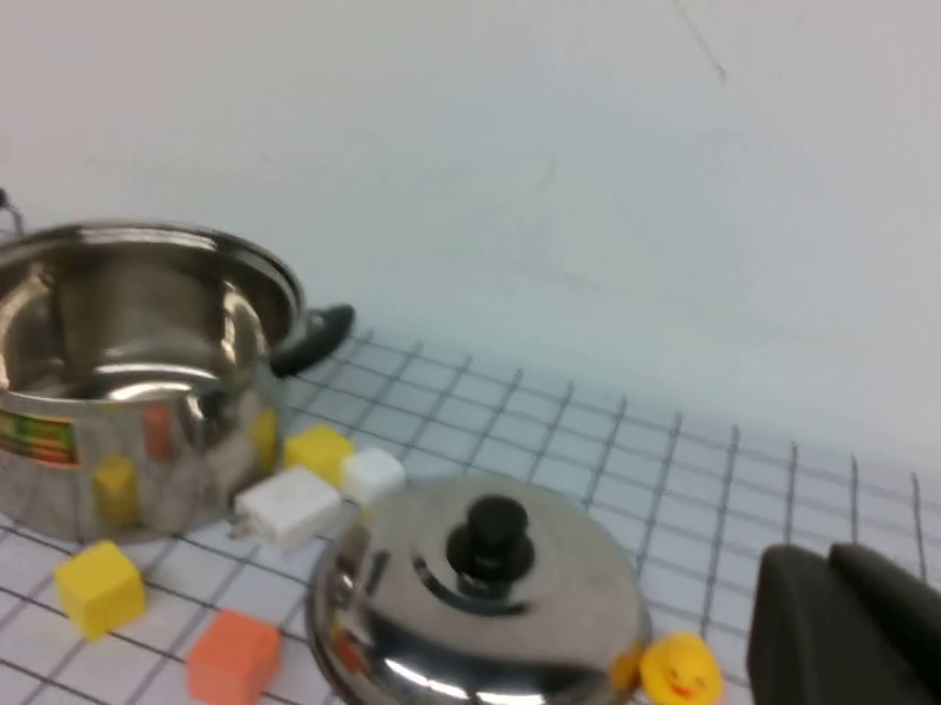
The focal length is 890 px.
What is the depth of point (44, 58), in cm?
79.0
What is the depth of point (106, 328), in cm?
66.5
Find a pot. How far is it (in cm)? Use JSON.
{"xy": [152, 337], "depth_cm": 67.5}
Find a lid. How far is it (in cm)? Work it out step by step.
Position in the image: (472, 588)
Endpoints: (310, 591), (638, 591)
Span in the image = 638 − 310 = 328 px
Physical span ≈ 19.8 cm
Depth = focal length × physical span / span in the image = 890 × 19.8 / 328 = 53.7 cm
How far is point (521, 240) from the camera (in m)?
0.738
